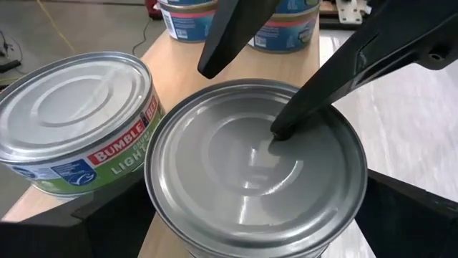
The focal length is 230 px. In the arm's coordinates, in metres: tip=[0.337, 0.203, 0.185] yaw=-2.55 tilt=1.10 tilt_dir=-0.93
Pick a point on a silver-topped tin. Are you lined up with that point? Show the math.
Silver-topped tin: at (250, 158)
Going straight down, the gripper lands at: (252, 171)
Error right in the image: about 0.000 m
Error up in the image: about -0.002 m
Image right, in the arm's axes = (cos(yaw), sin(yaw)) = (cos(-2.55), sin(-2.55)) = (-0.830, -0.558)
Image up, in the arm's axes = (-sin(yaw), cos(yaw)) = (0.558, -0.830)
Move = error right * image right + error up * image up = 0.000 * (-0.830, -0.558) + (-0.002) * (0.558, -0.830) = (-0.001, 0.002) m
New position = tip + move = (0.337, 0.203) + (-0.001, 0.002) = (0.336, 0.205) m
Distance to move = sqrt((-0.001)^2 + 0.002^2) = 0.002 m
Lined up (within 0.02 m)? 0.002 < 0.02, so yes
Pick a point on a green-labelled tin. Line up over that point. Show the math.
Green-labelled tin: at (75, 117)
Going straight down, the gripper lands at: (252, 171)
Error right in the image: about -0.086 m
Error up in the image: about 0.023 m
Image right, in the arm's axes = (cos(yaw), sin(yaw)) = (cos(-2.55), sin(-2.55)) = (-0.830, -0.558)
Image up, in the arm's axes = (-sin(yaw), cos(yaw)) = (0.558, -0.830)
Move = error right * image right + error up * image up = -0.086 * (-0.830, -0.558) + 0.023 * (0.558, -0.830) = (0.084, 0.029) m
New position = tip + move = (0.337, 0.203) + (0.084, 0.029) = (0.421, 0.232) m
Distance to move = sqrt(0.084^2 + 0.029^2) = 0.089 m
Lined up before moving (within 0.02 m)? 0.089 >= 0.02, so no
